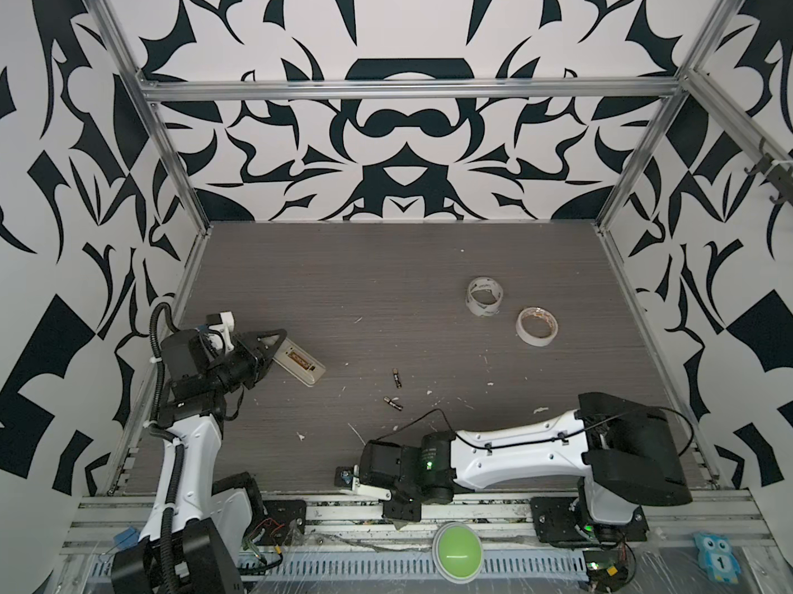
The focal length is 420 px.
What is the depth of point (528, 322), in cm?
101.8
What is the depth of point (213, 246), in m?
1.209
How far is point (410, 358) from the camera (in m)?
0.966
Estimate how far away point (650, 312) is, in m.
1.091
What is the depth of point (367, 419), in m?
0.876
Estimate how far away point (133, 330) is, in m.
0.957
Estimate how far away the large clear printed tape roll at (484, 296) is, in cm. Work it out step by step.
Real span ≈ 10.3 cm
Edges: (470, 281), (499, 310)
Apparent span = sqrt((499 - 470)^2 + (310 - 281)^2) = 41 px
Distance from the camera = focal length * real span / apparent span = 420 * 10.3 / 41 = 105.5 cm
